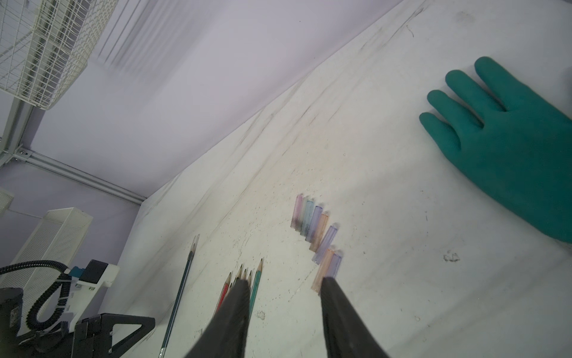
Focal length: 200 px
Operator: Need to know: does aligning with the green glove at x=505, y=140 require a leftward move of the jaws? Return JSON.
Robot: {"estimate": false}
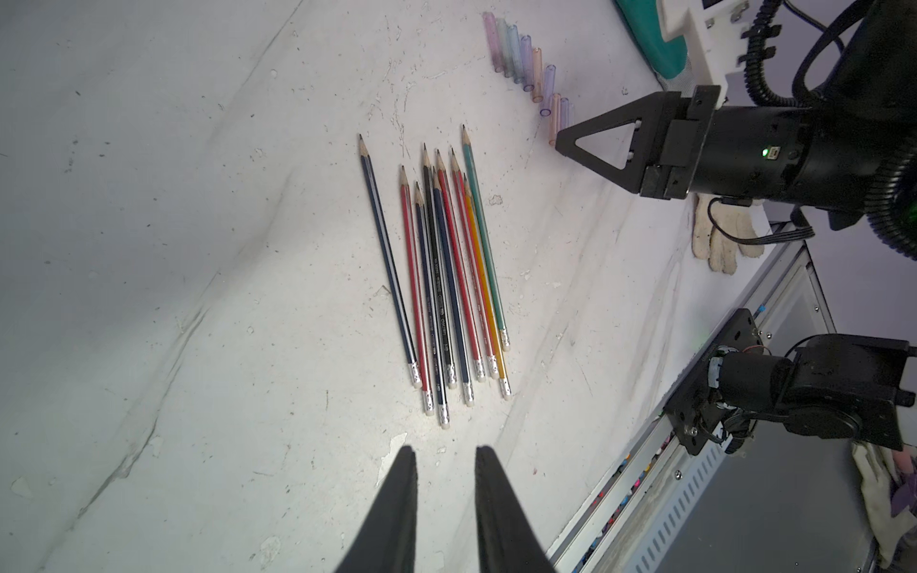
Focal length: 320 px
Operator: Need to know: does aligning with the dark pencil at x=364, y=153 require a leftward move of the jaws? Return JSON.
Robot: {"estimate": true}
